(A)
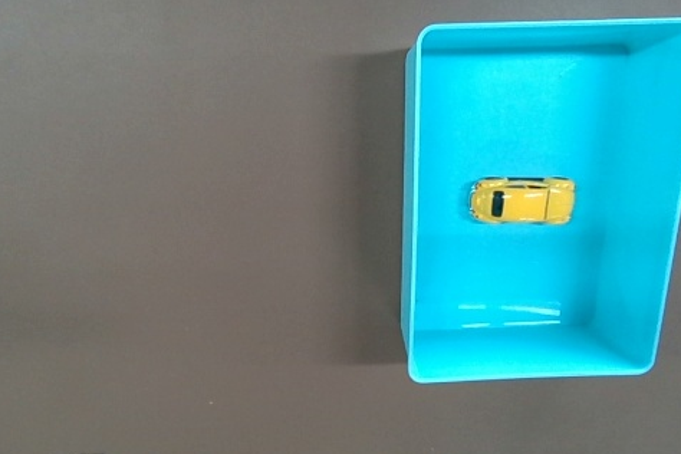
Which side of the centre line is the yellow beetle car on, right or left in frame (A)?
right
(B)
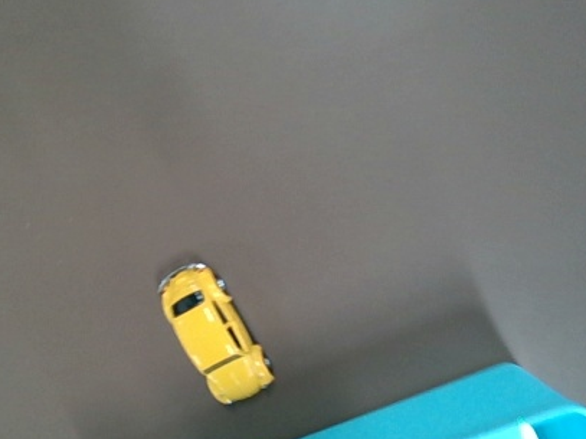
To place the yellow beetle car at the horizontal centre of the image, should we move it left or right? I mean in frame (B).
right
